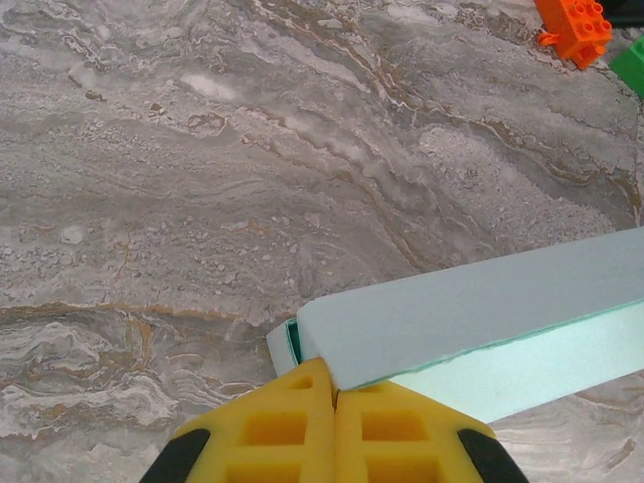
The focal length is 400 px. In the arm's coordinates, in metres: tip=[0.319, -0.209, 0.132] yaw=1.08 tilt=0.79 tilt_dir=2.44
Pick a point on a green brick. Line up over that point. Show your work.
Green brick: at (627, 65)
Where the gripper would land: (285, 380)
Offset right in the image: about 0.252 m
Offset up in the image: about 0.227 m
Image right, in the arm's axes = (cos(yaw), sin(yaw)) = (cos(1.08), sin(1.08)) = (0.471, 0.882)
Image up, in the arm's axes = (-sin(yaw), cos(yaw)) = (-0.882, 0.471)
Move = offset right * image right + offset up * image up = 0.252 * (0.471, 0.882) + 0.227 * (-0.882, 0.471) = (-0.082, 0.329) m
New position = tip + move = (0.319, -0.209) + (-0.082, 0.329) = (0.237, 0.120) m
Length of the move = sqrt((-0.082)^2 + 0.329^2) = 0.339 m
Lined up to begin with (within 0.02 m)? 0.339 >= 0.02, so no
